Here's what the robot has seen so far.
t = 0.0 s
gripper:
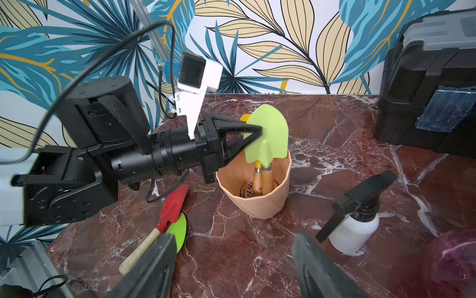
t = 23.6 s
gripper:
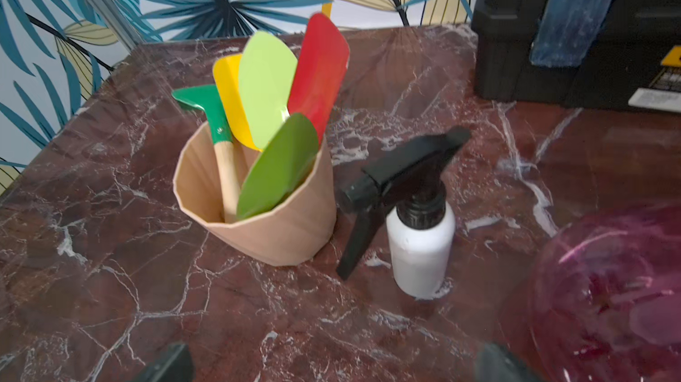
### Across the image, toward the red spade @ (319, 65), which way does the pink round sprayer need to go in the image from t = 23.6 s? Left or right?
left

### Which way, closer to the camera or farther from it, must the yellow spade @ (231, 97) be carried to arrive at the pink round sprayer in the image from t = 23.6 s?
closer

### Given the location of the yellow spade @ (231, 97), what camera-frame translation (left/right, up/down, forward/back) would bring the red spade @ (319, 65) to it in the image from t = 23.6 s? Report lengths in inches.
3.5 left, 0.3 down and 2.4 forward

